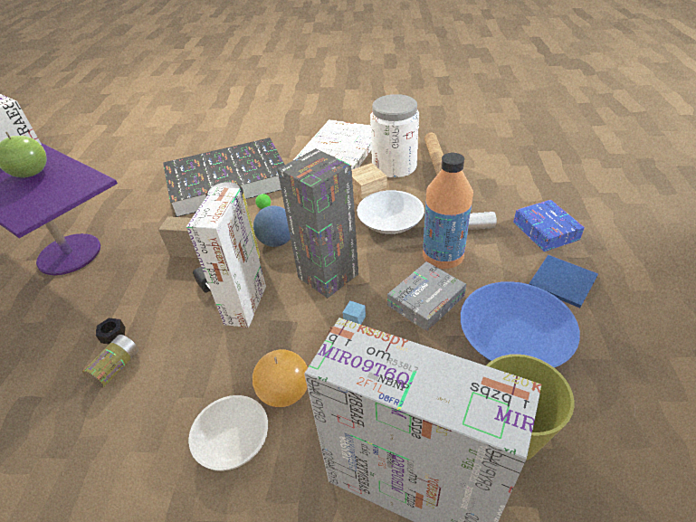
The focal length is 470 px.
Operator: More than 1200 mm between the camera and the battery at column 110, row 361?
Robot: no
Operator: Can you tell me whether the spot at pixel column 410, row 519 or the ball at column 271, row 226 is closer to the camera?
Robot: the spot at pixel column 410, row 519
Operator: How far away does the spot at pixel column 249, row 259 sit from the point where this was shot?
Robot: about 639 mm
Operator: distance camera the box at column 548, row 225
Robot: about 734 mm
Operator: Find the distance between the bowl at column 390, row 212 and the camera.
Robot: about 822 mm
